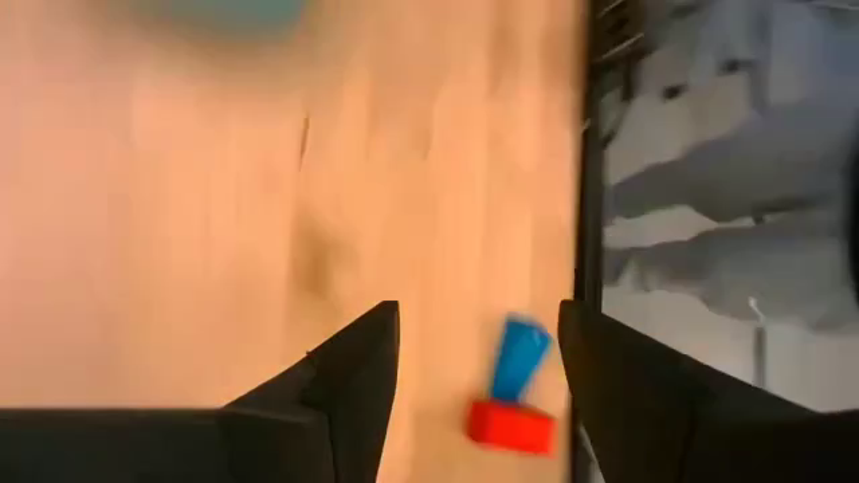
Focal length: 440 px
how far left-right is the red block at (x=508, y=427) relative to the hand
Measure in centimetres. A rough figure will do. 5 centimetres to the right
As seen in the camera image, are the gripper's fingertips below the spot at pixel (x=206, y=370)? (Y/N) N
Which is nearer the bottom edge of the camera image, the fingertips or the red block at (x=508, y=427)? the red block at (x=508, y=427)
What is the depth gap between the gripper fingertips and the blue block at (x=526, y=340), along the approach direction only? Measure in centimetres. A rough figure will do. 22 centimetres
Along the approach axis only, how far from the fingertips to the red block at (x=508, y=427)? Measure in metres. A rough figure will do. 0.17 metres
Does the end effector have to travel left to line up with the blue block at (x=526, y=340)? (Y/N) N
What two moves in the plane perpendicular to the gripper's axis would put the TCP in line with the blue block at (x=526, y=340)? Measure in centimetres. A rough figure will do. 7 centimetres to the right, 14 centimetres down
